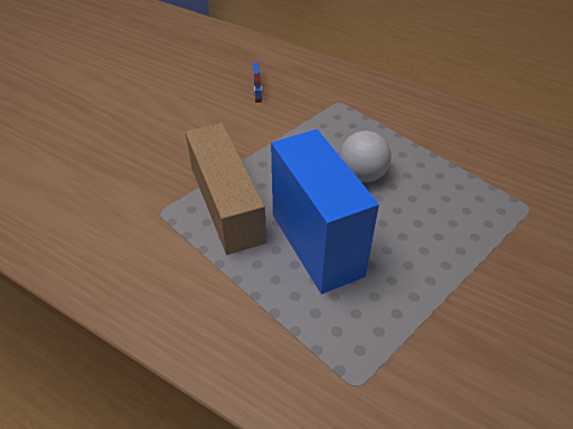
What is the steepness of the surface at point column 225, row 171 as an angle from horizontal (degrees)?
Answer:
Roughly 0°.
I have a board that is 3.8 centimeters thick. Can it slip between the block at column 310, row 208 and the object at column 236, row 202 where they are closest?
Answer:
No.
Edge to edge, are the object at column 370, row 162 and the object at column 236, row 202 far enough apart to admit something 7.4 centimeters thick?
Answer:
Yes.
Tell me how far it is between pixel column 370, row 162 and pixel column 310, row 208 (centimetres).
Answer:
Roughly 16.2 centimeters.
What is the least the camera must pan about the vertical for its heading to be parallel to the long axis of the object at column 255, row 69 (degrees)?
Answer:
Roughly 4°.
